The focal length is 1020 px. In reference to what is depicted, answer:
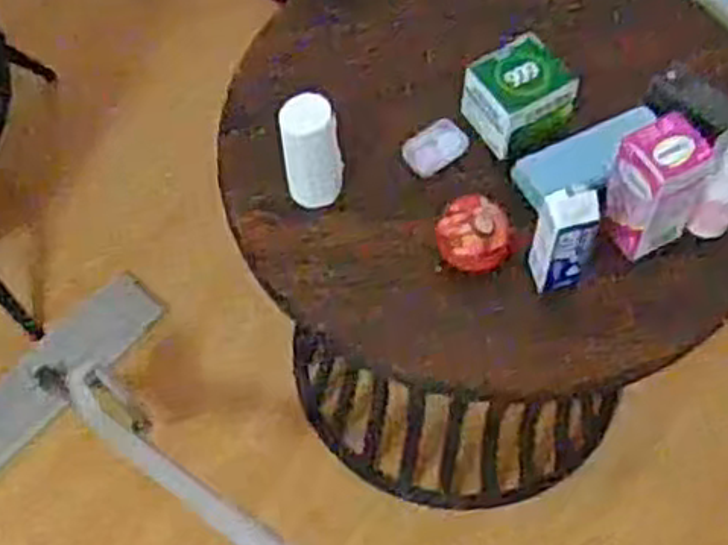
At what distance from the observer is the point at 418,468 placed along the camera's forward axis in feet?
4.68

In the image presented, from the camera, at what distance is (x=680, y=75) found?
1.14m

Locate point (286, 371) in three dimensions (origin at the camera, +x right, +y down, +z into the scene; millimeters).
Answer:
(-125, 156, 1627)

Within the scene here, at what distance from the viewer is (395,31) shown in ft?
3.70

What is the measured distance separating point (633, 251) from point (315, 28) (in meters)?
0.43

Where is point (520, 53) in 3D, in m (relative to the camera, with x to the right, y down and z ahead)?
(0.159, -0.224, 1.053)

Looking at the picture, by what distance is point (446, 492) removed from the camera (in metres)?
1.44

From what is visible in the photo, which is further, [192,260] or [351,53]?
[192,260]

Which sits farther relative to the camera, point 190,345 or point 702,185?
point 190,345

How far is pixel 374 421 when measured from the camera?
1.41 metres

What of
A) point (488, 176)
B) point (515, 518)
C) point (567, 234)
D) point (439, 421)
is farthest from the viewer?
point (515, 518)

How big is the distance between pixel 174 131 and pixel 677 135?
972 millimetres

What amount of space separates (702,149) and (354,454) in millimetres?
747

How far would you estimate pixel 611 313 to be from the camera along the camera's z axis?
47.60 inches

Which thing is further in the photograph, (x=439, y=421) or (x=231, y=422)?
(x=231, y=422)

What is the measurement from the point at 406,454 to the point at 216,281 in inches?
16.52

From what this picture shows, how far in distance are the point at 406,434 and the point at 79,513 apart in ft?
1.76

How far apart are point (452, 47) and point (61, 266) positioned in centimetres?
80.8

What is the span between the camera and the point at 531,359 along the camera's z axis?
49.46 inches

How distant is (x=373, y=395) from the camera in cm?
138.8

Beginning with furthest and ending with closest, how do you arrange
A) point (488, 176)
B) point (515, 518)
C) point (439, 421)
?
point (515, 518), point (439, 421), point (488, 176)

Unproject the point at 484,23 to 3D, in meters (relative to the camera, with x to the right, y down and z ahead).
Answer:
(0.128, -0.269, 1.105)

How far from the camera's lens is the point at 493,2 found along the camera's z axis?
110.0 cm
